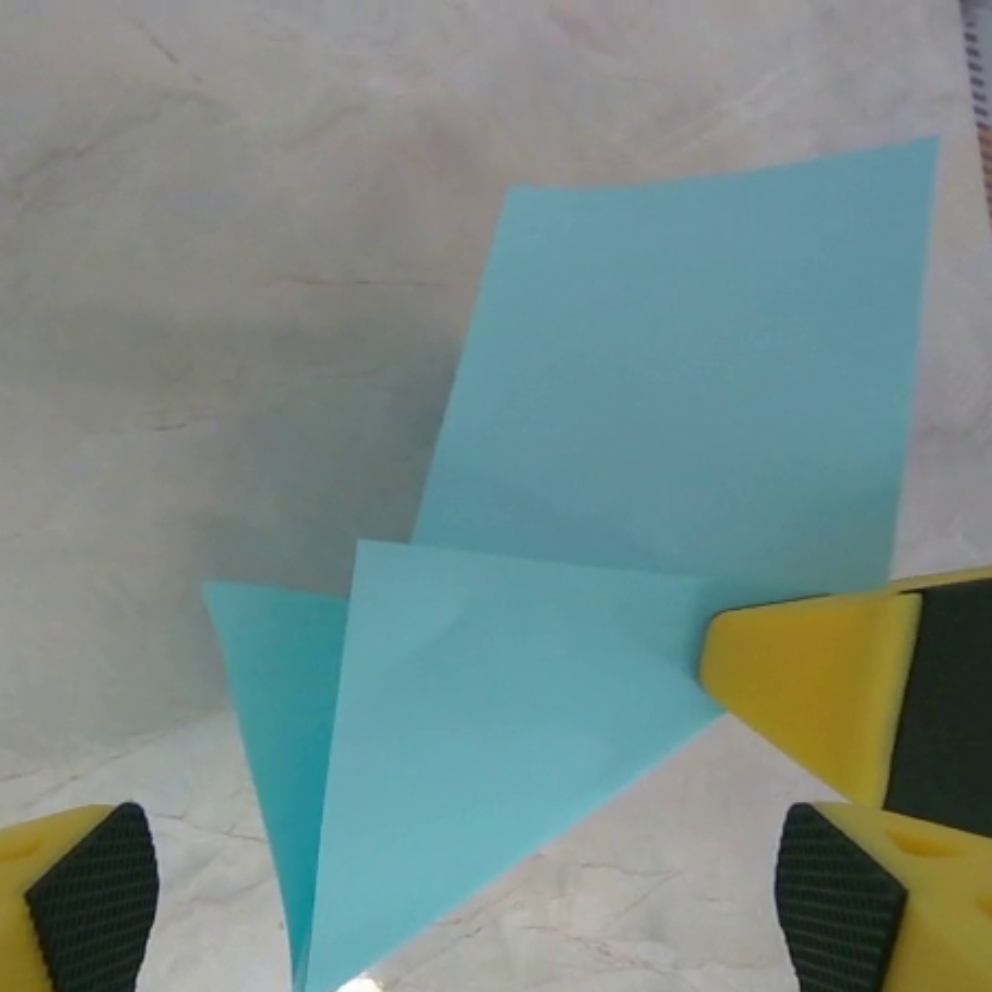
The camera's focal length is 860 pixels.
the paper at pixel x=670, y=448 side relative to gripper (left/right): right
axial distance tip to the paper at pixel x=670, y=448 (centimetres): 10
